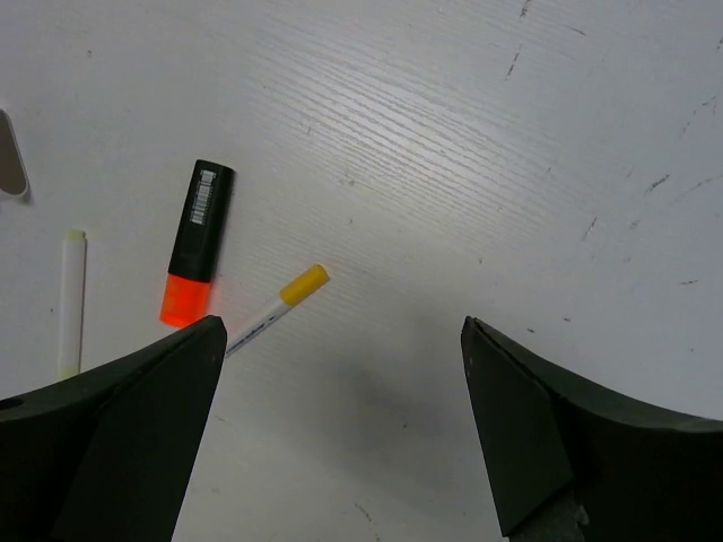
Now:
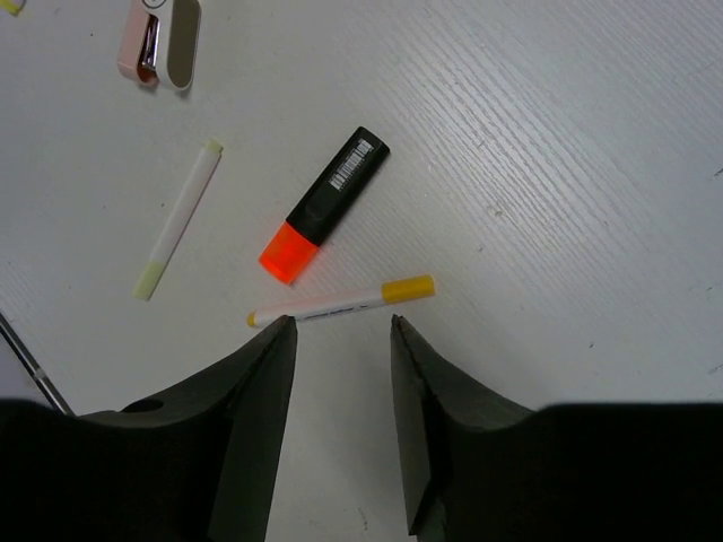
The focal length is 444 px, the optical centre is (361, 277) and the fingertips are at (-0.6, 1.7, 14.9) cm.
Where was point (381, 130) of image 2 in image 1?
[217, 155]
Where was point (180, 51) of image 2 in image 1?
[3, 163]
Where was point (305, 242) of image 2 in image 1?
[195, 284]
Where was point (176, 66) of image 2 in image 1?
[4, 175]
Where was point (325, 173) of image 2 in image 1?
[185, 214]
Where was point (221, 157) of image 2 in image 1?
[87, 241]
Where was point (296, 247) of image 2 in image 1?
[189, 292]
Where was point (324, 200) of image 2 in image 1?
[193, 238]
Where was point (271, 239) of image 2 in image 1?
[163, 296]
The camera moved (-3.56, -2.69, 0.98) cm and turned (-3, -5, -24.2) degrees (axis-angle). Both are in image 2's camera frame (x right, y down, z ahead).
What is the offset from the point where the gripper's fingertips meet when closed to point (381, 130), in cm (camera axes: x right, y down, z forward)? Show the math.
In image 1: (217, 155)
Lens distortion: small
Without the rotation = (217, 155) rotated by (3, 5, 24.2) degrees = (322, 92)
Shift in x = 322 − 381 = -59 px
Pixels from centre = 322 − 361 = -39 px
Depth = (focal length × move right − pixels from centre × move ahead) / shift = (444 × (-3.56) − (-39) × 0.98) / (-59) = (-1580.64 − (-38.22)) / (-59) = -1542.42 / (-59) = 26.1 cm
Right of the camera = (x − centre x) × depth / focal length = (381 − 361) × 26.1 / 444 = 1.2 cm
Down from the camera = (y − centre y) × depth / focal length = (130 − 277) × 26.1 / 444 = -8.6 cm
Offset = (right, down, depth) − fingertips = (1.2, -8.6, 26.1) − (-0.6, 1.7, 14.9) = (1.8, -10.3, 11.2) cm
Between the fingers? no
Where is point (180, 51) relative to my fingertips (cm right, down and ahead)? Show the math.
In image 1: (3, 163)
Lens distortion: small
Without the rotation = (3, 163) rotated by (3, 5, 24.2) degrees = (133, 21)
Shift in x = 133 − 180 = -47 px
Pixels from centre = 133 − 361 = -228 px
Depth = (focal length × move right − pixels from centre × move ahead) / shift = (444 × (-3.56) − (-228) × 0.98) / (-47) = (-1580.64 − (-223.44)) / (-47) = -1357.2 / (-47) = 28.9 cm
Right of the camera ≈ -12.0 cm
Down from the camera ≈ -14.9 cm
Offset = (right, down, depth) − fingertips = (-12.0, -14.9, 28.9) − (-0.6, 1.7, 14.9) = (-11.4, -16.6, 14.0) cm
Between the fingers? no
